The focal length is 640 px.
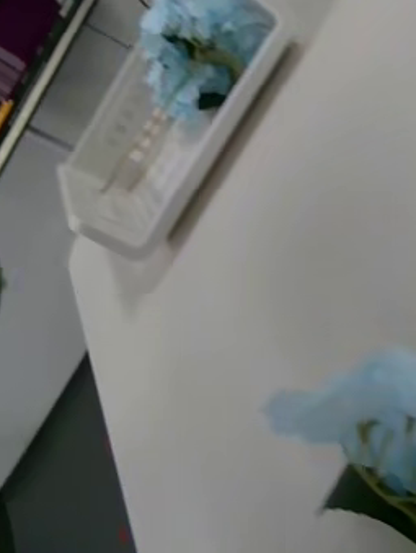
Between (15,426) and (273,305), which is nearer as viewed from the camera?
(273,305)

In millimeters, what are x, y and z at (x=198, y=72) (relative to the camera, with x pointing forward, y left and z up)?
(818, 13, 267)

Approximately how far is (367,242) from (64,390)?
107.95 inches

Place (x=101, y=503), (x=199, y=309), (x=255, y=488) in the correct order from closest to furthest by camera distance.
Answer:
(x=255, y=488) < (x=199, y=309) < (x=101, y=503)

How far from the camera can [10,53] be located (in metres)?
2.066

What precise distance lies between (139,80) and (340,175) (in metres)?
0.489

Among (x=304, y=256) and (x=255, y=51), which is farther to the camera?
(x=255, y=51)

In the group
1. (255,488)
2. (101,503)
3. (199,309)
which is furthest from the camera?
(101,503)

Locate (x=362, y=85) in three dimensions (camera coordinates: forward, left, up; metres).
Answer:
(0.586, -0.147, 0.181)

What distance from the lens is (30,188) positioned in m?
2.593

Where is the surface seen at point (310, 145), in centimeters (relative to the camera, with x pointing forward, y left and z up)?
(62.5, -10.2, 13.0)

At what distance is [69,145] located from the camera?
2.526m

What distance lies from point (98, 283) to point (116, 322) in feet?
0.474

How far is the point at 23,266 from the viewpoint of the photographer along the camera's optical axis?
107.51 inches

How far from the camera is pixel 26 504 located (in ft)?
9.654

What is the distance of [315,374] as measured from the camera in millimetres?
491

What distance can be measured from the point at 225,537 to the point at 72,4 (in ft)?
6.772

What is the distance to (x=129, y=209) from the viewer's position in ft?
3.042

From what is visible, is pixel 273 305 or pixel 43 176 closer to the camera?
pixel 273 305

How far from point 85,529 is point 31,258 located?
3.465 ft

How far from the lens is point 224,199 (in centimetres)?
74.5

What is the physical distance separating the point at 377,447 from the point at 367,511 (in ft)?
0.135

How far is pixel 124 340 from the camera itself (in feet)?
2.697
